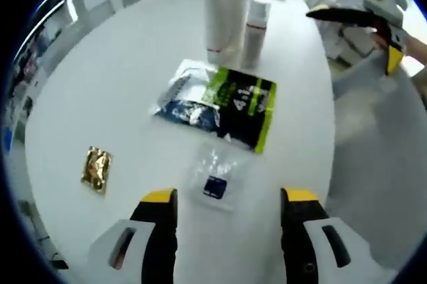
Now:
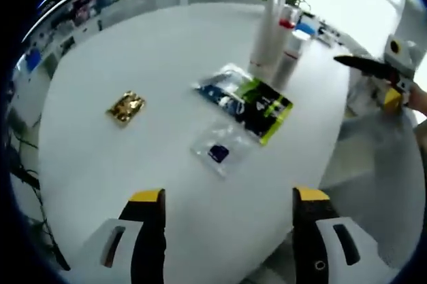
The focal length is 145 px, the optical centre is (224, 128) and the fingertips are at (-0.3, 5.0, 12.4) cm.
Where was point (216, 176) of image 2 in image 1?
[223, 214]
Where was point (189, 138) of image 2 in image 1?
[176, 181]
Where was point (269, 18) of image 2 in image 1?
out of view
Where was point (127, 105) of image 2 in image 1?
[95, 165]
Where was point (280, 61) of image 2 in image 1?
[244, 37]
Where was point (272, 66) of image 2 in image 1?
[236, 46]
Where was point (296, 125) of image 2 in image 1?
[288, 110]
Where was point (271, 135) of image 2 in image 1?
[265, 137]
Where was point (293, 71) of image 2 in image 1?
[262, 42]
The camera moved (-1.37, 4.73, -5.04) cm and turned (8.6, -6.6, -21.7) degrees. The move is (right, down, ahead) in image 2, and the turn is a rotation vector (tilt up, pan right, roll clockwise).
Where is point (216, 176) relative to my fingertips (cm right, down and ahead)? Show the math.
Same point in image 1: (223, 214)
Lens distortion: too large to triangulate
Depth by eye: about 17.3 cm
Right of the camera: about -0.9 cm
Down from the camera: about 6.0 cm
Offset = (right, down, depth) - fingertips = (-0.9, 6.0, 17.3) - (-0.3, 5.0, 12.4) = (-0.6, 1.0, 4.9) cm
Between the fingers? no
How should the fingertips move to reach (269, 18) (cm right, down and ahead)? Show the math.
Same point in image 1: out of view, so can't triangulate
Depth by eye: about 17.7 cm
Right of the camera: about 7.4 cm
Down from the camera: about -17.9 cm
Offset = (right, down, depth) - fingertips = (7.4, -17.9, 17.7) - (-0.3, 5.0, 12.4) = (7.7, -22.9, 5.3) cm
Between the fingers? no
